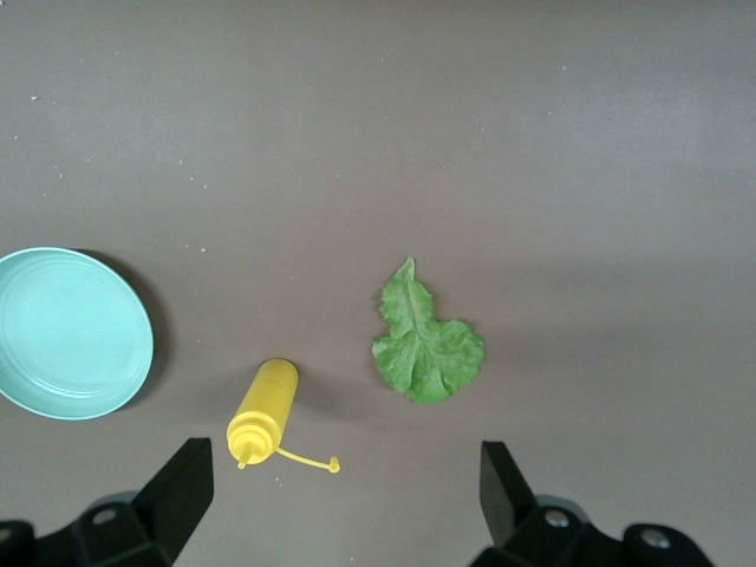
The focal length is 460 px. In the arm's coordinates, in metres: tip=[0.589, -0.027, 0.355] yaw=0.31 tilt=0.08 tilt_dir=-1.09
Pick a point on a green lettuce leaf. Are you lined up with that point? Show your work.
Green lettuce leaf: pixel (429, 357)
Spot straight below the gripper: (363, 277)
Offset right in the image ~ 0.073 m
Offset up in the image ~ -0.092 m
Image right, in the arm's axes = (cos(yaw), sin(yaw)) = (cos(0.31), sin(0.31)) = (0.952, 0.305)
Image up, in the arm's axes = (-sin(yaw), cos(yaw)) = (-0.305, 0.952)
Move = offset right * image right + offset up * image up = 0.073 * (0.952, 0.305) + (-0.092) * (-0.305, 0.952) = (0.098, -0.065) m
New position = tip + move = (0.589, -0.027) + (0.098, -0.065) = (0.687, -0.092) m
Length of the move = sqrt(0.098**2 + (-0.065)**2) = 0.118 m
Lined up (within 0.02 m)? 0.118 >= 0.02, so no
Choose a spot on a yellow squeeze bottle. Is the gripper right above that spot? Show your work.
Yellow squeeze bottle: pixel (255, 428)
Spot straight below the gripper: (363, 277)
Offset right in the image ~ -0.089 m
Offset up in the image ~ -0.095 m
Image right, in the arm's axes = (cos(yaw), sin(yaw)) = (cos(0.31), sin(0.31)) = (0.952, 0.305)
Image up, in the arm's axes = (-sin(yaw), cos(yaw)) = (-0.305, 0.952)
Move = offset right * image right + offset up * image up = -0.089 * (0.952, 0.305) + (-0.095) * (-0.305, 0.952) = (-0.056, -0.118) m
New position = tip + move = (0.589, -0.027) + (-0.056, -0.118) = (0.533, -0.145) m
Length of the move = sqrt((-0.056)**2 + (-0.118)**2) = 0.131 m
Lined up (within 0.02 m)? 0.131 >= 0.02, so no
